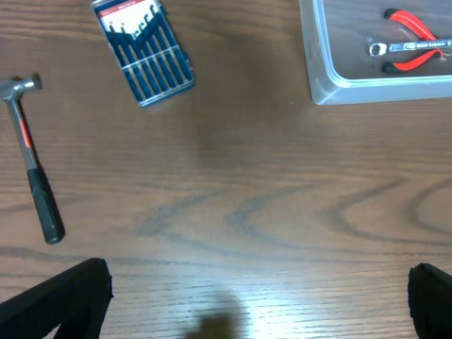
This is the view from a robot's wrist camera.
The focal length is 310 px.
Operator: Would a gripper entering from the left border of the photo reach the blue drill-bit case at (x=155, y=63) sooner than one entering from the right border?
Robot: yes
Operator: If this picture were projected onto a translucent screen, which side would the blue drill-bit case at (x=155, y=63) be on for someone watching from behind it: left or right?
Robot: right
